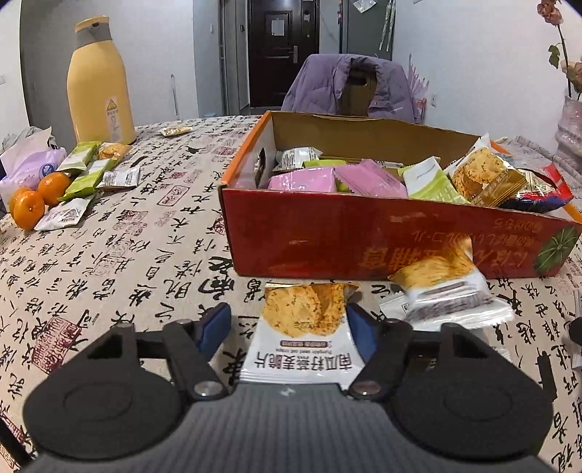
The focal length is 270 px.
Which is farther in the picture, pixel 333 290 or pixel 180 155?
pixel 180 155

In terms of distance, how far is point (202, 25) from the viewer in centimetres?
204.1

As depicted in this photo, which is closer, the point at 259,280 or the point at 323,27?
the point at 259,280

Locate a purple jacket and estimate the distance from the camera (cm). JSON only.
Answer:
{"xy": [321, 83], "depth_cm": 100.5}

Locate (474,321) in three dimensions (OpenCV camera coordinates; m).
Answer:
(0.093, 0.039, 0.109)

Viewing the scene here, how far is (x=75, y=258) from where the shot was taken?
204mm

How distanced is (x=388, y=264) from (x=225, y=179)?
0.392ft

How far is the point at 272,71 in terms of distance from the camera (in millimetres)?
3936

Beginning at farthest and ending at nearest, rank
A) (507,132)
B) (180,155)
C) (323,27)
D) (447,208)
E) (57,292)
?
(323,27) > (507,132) > (180,155) > (57,292) > (447,208)

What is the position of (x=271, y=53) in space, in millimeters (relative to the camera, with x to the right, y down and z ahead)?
(-295, -3165, 3741)

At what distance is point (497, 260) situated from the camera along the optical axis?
169mm

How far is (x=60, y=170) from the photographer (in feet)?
0.93

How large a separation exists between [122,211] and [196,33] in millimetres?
2741

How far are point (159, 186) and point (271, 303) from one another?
254mm

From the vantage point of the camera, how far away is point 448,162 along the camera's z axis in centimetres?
34.2

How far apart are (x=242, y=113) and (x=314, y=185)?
4250 mm

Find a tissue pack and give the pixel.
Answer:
(26, 163)

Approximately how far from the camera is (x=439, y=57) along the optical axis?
4.343 feet

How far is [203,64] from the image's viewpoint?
2341 mm

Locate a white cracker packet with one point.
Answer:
(301, 338)

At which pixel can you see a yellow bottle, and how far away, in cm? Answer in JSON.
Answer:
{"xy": [99, 84], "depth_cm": 36.3}

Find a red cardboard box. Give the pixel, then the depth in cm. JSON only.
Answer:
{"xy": [363, 237], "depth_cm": 16.2}
